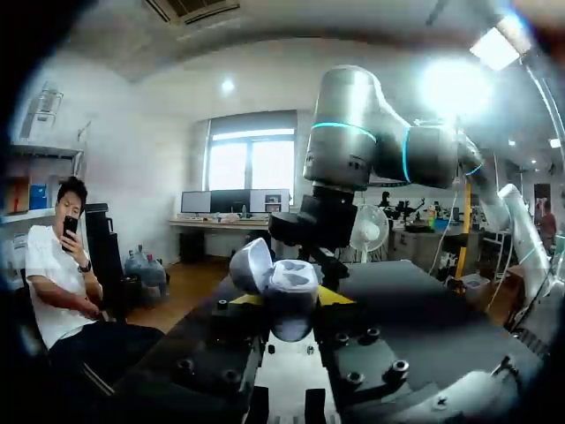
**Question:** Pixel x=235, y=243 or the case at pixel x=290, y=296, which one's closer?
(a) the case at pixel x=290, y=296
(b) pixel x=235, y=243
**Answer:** a

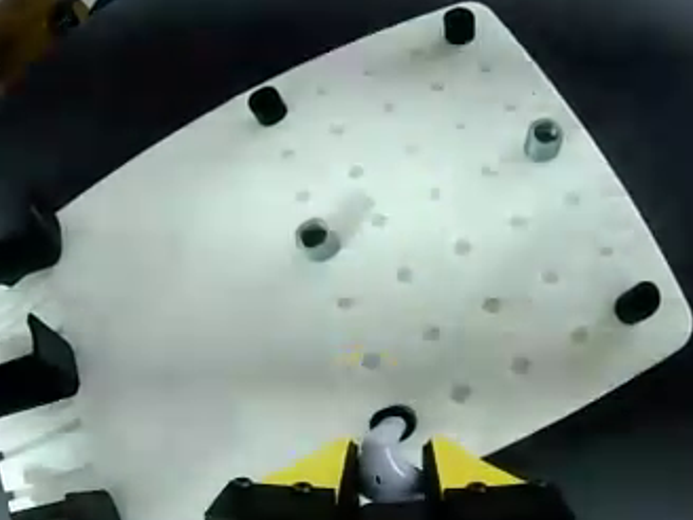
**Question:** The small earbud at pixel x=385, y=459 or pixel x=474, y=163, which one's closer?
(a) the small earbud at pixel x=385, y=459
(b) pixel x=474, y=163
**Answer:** a

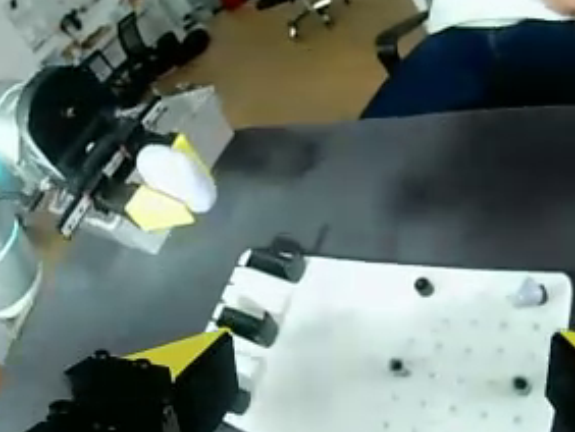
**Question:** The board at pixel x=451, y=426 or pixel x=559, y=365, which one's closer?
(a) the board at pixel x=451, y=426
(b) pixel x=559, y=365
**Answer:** b

